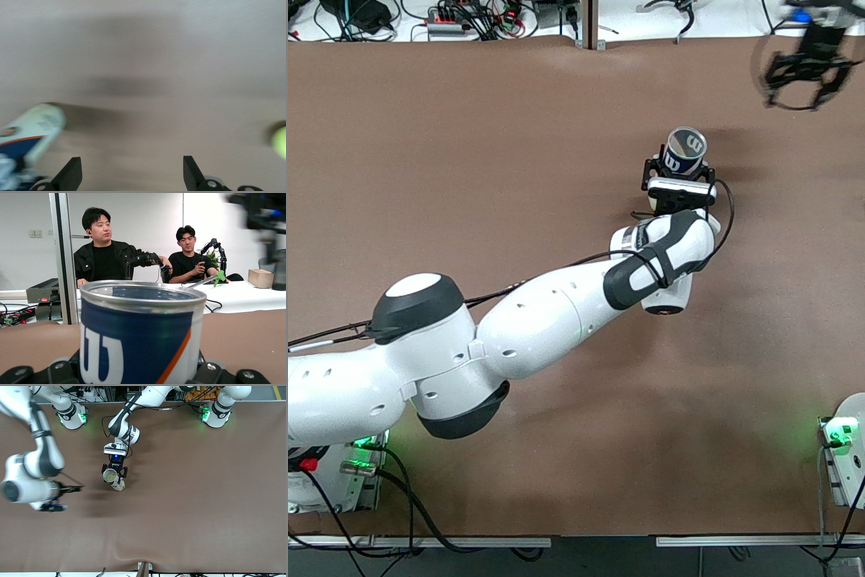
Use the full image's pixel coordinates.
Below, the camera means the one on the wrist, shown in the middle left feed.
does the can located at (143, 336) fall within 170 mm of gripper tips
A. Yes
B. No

A.

